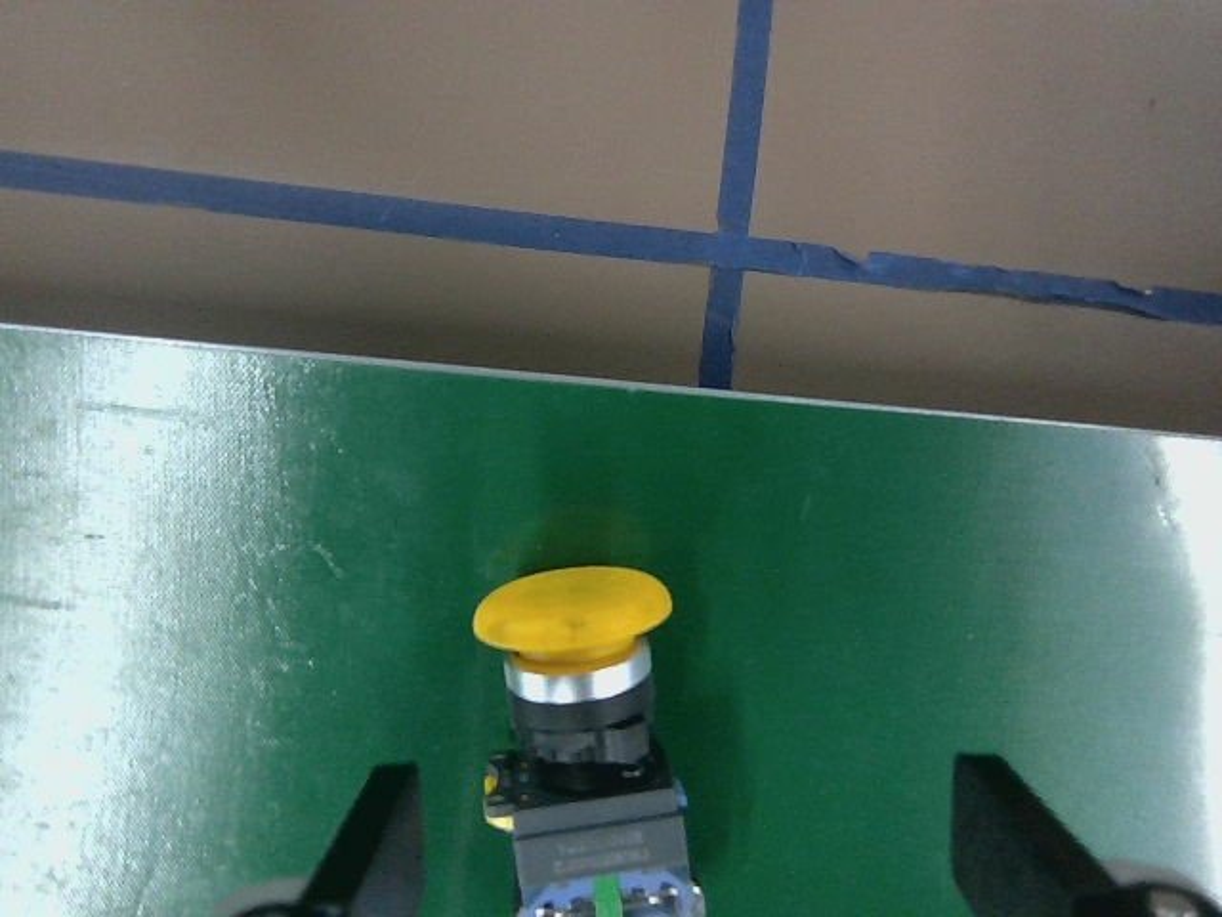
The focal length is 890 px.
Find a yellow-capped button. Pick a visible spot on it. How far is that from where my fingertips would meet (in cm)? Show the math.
Where the fingertips would meet: pixel (680, 778), depth ≈ 16.0 cm
Yellow-capped button: pixel (575, 619), depth ≈ 17.3 cm
Forward = object depth - fingertip depth = 17.3 - 16.0 = 1.3 cm
Right of the fingertips ≈ -1.9 cm
Down from the fingertips ≈ -2.6 cm
Distance = sqrt(forward^2 + right^2 + down^2) = sqrt(1.3^2 + (-1.9)^2 + (-2.6)^2) = 3.5 cm
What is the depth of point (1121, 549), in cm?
20.7
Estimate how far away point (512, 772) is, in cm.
18.0
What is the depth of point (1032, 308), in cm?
27.1
